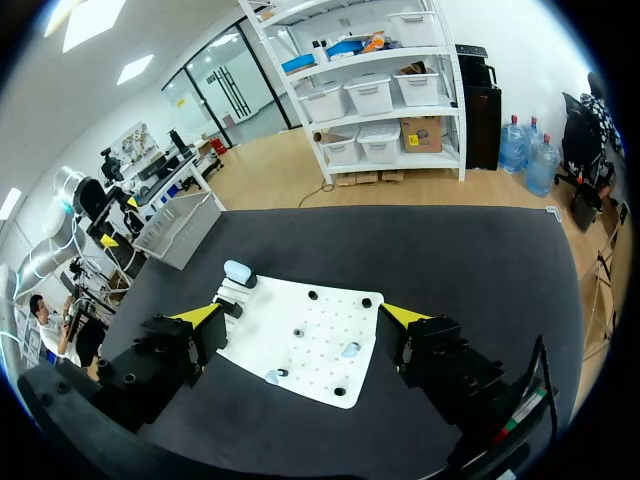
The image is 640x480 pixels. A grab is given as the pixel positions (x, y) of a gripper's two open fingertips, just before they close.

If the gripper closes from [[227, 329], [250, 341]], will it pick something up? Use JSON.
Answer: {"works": false, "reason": "misses"}

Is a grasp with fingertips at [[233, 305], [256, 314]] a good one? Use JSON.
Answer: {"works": true}

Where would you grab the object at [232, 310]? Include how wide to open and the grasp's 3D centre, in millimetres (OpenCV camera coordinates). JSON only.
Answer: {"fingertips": [[232, 326], [251, 303]], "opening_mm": 52, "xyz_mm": [-106, 132, 312]}

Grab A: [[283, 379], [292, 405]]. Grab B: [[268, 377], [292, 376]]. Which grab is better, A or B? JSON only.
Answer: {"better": "B", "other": "finger_hits_object"}

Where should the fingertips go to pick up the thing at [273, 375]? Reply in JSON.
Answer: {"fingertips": [[263, 378], [297, 375]]}

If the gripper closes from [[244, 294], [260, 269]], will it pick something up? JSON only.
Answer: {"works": true}

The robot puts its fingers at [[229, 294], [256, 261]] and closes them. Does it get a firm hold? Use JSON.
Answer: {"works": true}

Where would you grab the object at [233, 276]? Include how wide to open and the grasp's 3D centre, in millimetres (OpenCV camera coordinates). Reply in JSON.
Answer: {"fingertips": [[227, 292], [259, 263]], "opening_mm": 78, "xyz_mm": [-111, 77, 349]}

